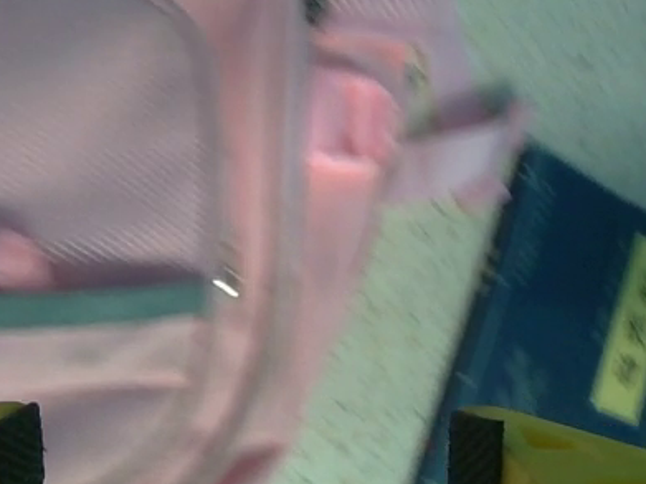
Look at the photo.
[request] In camera depth, does carrying the bag at column 70, row 172 to the thin dark blue book at column 575, row 313 take it farther from the lens or closer to the lens?
[reply] farther
[request] Image-frame direction for moving the bag at column 70, row 172 into line with the gripper: left or right?
[reply] right
[request] Which side is the bag at column 70, row 172 on compared to the thin dark blue book at column 575, row 313 in the image, right or left?
[reply] left
[request] Compared to the thin dark blue book at column 575, row 313, is the bag at column 70, row 172 down or up on screen?
[reply] up
